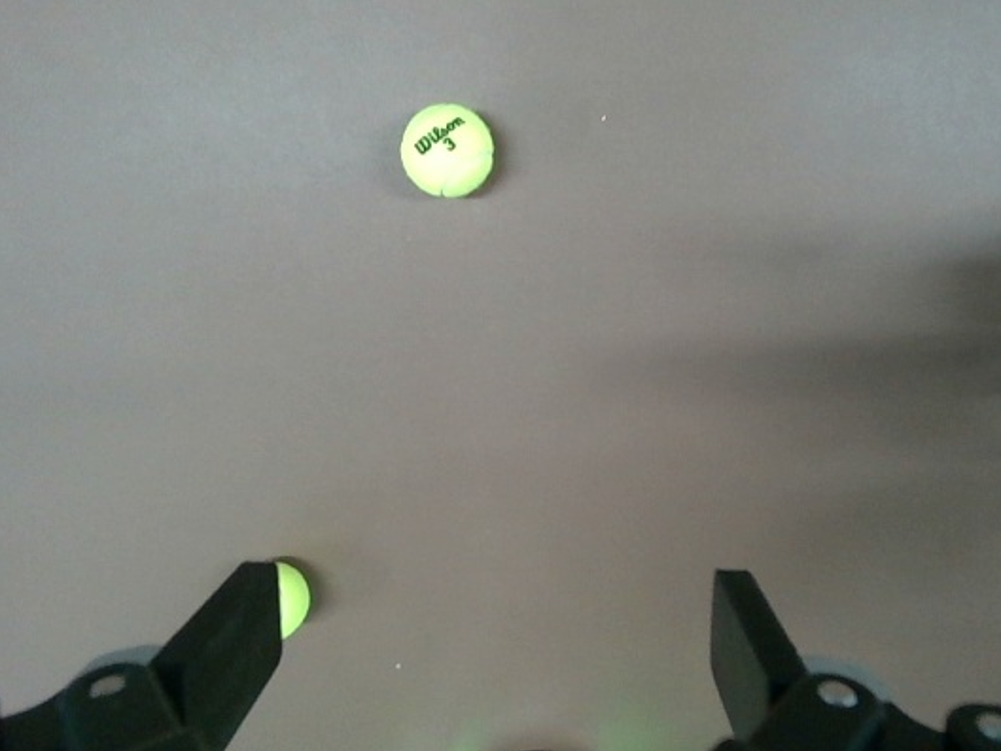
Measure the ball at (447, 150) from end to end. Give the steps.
Actual size ~ 6.6 cm
Endpoints: (447, 104), (447, 197)
Size in pixels = 197 - 104 = 93 px
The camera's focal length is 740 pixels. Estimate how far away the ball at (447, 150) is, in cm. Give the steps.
Depth = focal length * actual size / size in pixels = 740 * 6.6 / 93 = 52.5 cm
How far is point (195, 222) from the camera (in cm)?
59.6
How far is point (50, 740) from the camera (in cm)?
10.6
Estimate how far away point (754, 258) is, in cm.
60.0
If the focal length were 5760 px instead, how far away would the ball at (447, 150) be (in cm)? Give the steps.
Depth = focal length * actual size / size in pixels = 5760 * 6.6 / 93 = 408.8 cm
